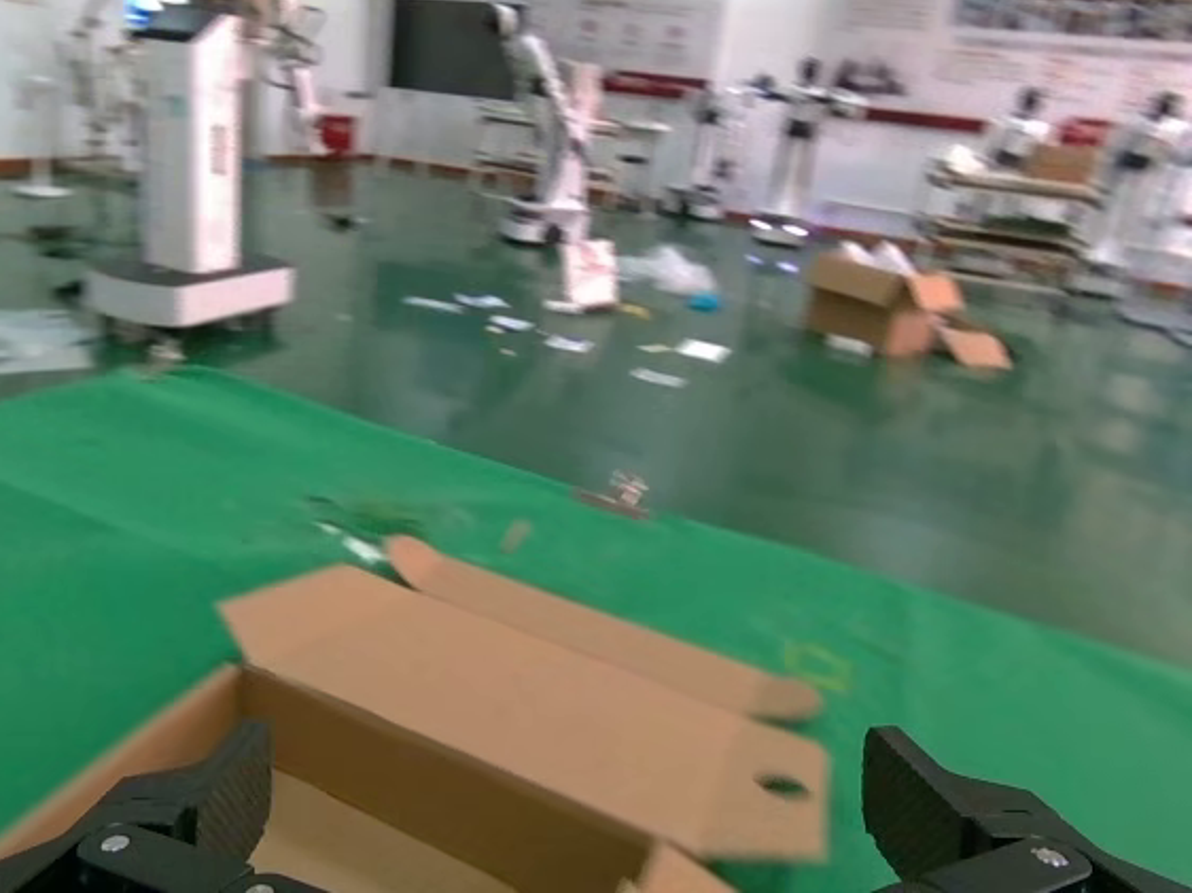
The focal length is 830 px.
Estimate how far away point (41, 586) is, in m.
0.530
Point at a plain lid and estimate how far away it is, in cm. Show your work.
Location: (667, 764)
Edges: (243, 596), (823, 825)
Size in the image = sqrt((823 - 243)^2 + (825 - 596)^2) = 624 px
Physical size: about 32.2 cm
Depth = focal length * physical size / size in the image = 830 * 32.2 / 624 = 42.8 cm
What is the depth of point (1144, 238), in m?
5.152
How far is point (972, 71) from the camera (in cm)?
567.1
